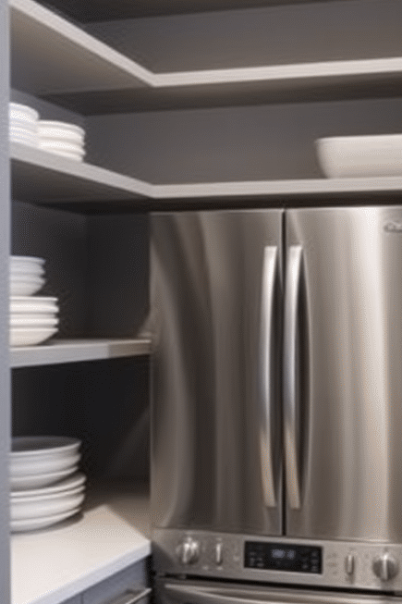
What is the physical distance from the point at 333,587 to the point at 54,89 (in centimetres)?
150

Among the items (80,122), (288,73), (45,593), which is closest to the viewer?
(45,593)

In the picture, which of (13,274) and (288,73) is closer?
(13,274)

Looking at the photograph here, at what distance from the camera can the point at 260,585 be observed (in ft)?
8.42

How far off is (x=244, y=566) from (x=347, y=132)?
1.28 metres

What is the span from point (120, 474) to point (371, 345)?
119cm

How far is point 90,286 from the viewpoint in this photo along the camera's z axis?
346cm

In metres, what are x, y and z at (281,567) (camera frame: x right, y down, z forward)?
(0.17, 0.58, 2.54)

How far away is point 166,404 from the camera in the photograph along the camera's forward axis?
2633 millimetres

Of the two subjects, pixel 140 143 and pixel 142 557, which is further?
pixel 140 143

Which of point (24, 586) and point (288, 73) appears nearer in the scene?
point (24, 586)

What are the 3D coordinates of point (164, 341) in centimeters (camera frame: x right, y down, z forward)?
(-8, 9, 264)

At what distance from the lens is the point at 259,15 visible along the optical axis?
3320 millimetres

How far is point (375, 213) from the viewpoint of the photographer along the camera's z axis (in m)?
2.48

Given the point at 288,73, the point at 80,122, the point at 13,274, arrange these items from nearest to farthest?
the point at 13,274 → the point at 288,73 → the point at 80,122

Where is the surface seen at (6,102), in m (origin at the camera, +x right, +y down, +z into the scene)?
(-0.30, -0.31, 1.84)

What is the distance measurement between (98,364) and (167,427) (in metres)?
0.83

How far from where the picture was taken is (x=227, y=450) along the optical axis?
101 inches

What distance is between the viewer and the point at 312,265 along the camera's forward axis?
251 centimetres

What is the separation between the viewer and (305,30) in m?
3.28

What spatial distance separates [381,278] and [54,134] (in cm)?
76

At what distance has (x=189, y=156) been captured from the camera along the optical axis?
3370 mm

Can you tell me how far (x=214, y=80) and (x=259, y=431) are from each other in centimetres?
98
